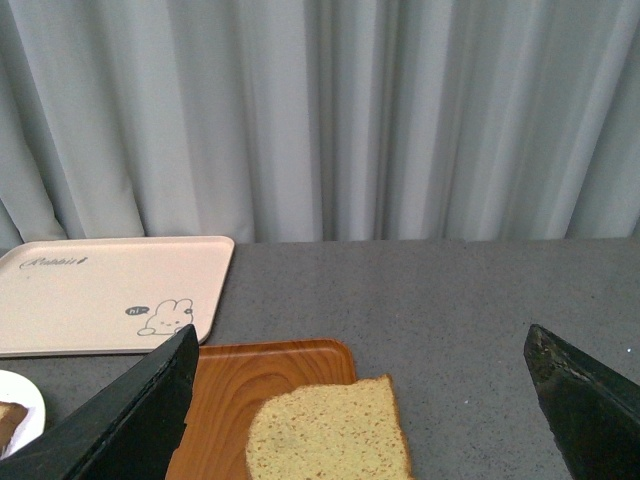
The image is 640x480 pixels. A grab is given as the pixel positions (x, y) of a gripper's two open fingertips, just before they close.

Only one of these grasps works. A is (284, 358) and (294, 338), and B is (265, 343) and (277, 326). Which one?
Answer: A

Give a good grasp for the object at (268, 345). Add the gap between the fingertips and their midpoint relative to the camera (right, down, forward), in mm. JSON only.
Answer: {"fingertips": [[283, 335], [300, 361]], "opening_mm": 50, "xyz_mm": [-36, 126, 486]}

